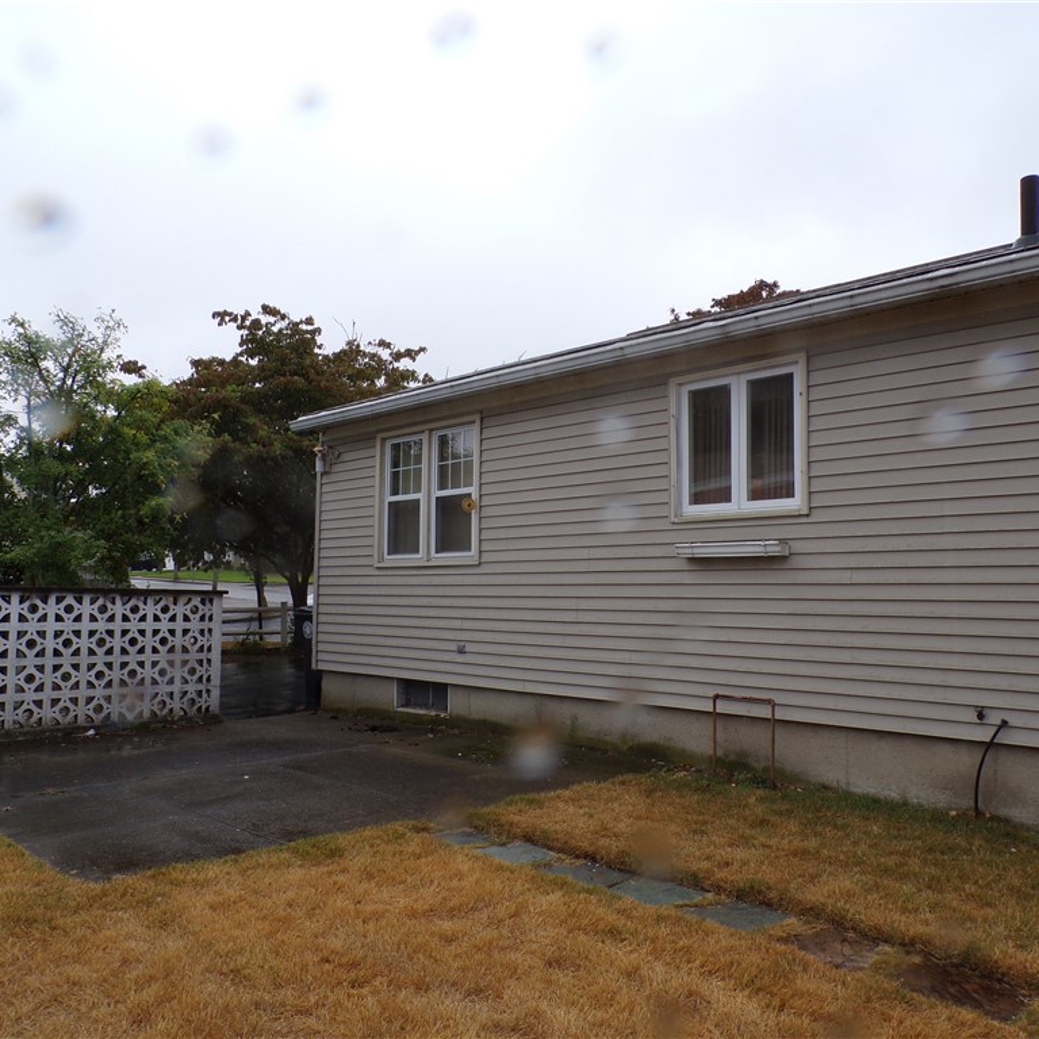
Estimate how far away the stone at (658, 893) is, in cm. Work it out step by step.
Endpoints: (615, 885), (698, 901)
Actual span ≈ 37.1 cm
Apparent span = sqrt((698 - 615)^2 + (901 - 885)^2) = 85 px
Focal length ≈ 960 px
Depth = focal length * actual span / apparent span = 960 * 37.1 / 85 = 419.0 cm
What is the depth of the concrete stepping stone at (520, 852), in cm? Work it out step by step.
Endpoints: (477, 849), (553, 862)
Actual span ≈ 38.8 cm
Apparent span = sqrt((553 - 477)^2 + (862 - 849)^2) = 77 px
Depth = focal length * actual span / apparent span = 960 * 38.8 / 77 = 483.7 cm
